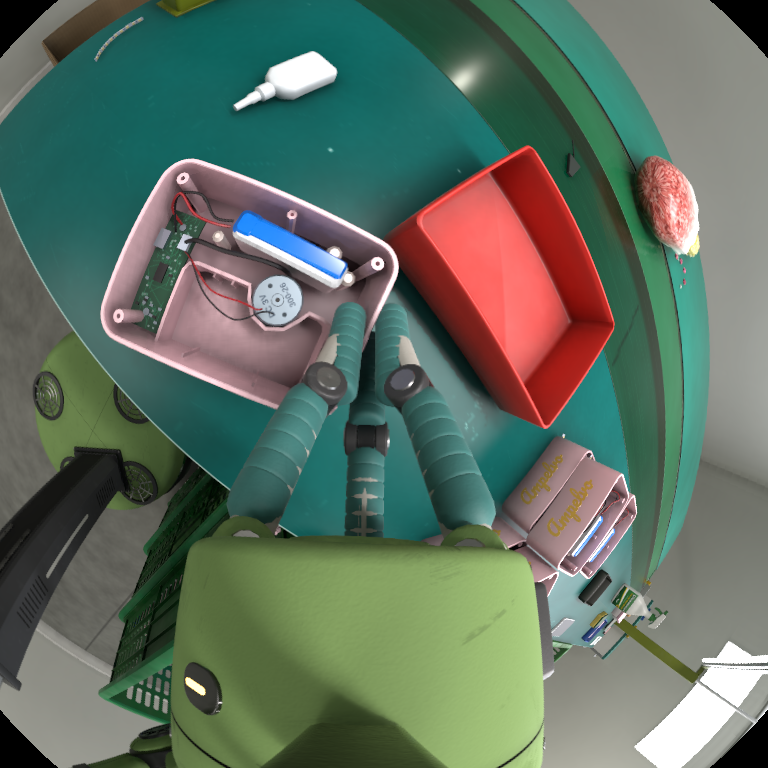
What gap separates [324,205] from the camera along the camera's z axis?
18.6 cm

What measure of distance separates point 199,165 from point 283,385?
117mm

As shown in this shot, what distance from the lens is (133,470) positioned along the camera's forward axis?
0.58 m

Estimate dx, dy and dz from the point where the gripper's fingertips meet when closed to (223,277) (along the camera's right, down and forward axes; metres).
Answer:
(-0.073, -0.033, 0.001)

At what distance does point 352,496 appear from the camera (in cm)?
10.1

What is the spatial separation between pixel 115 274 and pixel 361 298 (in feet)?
0.40

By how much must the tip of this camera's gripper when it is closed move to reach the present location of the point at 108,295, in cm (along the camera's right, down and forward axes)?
(-10.6, -1.6, -4.5)

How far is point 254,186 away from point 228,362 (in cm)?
8.8

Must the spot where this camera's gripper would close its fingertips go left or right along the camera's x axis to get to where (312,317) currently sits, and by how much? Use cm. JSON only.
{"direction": "left", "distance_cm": 2.9}

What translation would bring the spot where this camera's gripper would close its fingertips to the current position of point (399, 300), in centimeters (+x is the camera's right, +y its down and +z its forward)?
(1.8, -4.2, 9.1)

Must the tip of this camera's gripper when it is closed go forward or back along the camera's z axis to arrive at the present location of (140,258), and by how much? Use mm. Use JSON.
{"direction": "back", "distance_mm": 31}

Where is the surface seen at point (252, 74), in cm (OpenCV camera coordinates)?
(-10.5, -24.8, 13.4)

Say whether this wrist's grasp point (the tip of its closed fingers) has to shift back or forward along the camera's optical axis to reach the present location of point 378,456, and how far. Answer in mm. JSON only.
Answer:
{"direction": "back", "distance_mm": 20}

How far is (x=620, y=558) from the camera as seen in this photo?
2.030ft

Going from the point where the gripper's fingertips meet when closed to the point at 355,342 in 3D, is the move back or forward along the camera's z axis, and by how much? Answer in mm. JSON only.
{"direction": "back", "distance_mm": 19}

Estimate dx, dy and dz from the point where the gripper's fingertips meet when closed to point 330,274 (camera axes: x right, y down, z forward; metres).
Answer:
(-0.017, -0.028, -0.003)

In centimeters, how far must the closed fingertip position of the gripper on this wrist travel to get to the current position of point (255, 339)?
6.4

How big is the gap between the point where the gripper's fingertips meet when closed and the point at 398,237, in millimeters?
90

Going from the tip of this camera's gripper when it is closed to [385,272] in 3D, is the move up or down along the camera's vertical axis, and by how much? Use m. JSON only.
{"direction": "up", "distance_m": 0.031}

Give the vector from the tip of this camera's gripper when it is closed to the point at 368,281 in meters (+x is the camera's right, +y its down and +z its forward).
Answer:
(-0.002, -0.035, 0.027)
